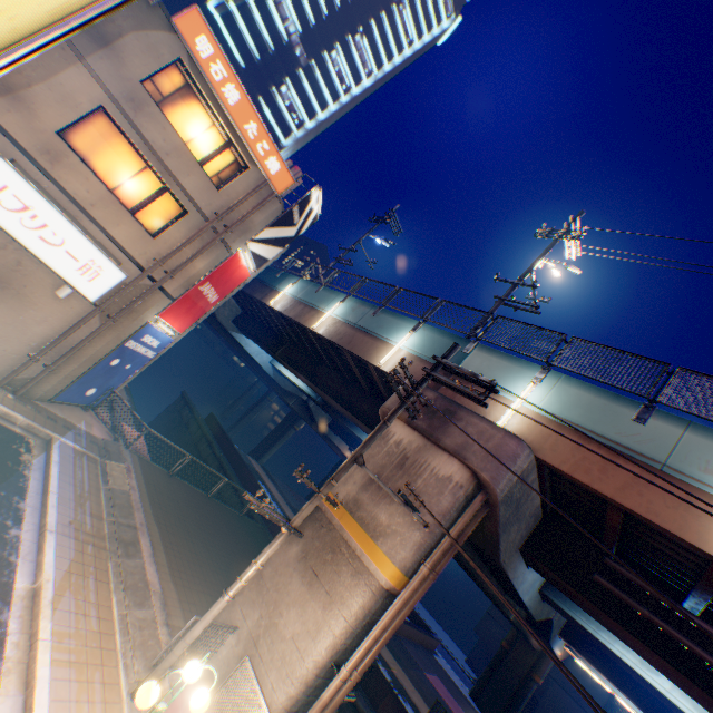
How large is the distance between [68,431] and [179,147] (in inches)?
422

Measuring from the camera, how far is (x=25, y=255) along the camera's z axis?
11.1 metres

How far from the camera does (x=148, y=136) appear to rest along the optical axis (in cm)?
1184

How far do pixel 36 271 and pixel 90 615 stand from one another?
33.2 ft

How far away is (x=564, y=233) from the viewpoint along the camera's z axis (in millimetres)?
14609

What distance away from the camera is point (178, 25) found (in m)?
11.2

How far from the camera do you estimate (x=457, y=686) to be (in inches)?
1089

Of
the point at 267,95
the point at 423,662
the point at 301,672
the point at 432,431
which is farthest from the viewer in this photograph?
the point at 267,95

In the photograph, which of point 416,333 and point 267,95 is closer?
point 416,333

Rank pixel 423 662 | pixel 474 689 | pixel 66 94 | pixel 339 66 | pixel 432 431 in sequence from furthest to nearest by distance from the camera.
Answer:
pixel 339 66 > pixel 474 689 > pixel 423 662 > pixel 66 94 > pixel 432 431

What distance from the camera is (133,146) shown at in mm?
11789

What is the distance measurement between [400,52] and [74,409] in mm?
54153

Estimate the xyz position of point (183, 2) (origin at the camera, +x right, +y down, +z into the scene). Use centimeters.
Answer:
(-1550, -3166, 3191)

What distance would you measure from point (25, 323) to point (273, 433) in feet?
158

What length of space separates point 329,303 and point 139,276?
8.31m

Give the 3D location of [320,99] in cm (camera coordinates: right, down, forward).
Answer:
(-423, -2998, 4162)

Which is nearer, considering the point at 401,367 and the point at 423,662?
the point at 401,367

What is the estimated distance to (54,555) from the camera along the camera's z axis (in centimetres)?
798

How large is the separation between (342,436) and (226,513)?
21045 mm

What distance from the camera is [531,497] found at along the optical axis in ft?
32.3

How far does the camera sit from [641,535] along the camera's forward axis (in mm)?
8328

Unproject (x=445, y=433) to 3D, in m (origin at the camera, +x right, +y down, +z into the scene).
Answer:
(2.36, 2.06, 9.48)

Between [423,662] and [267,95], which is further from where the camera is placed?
[267,95]
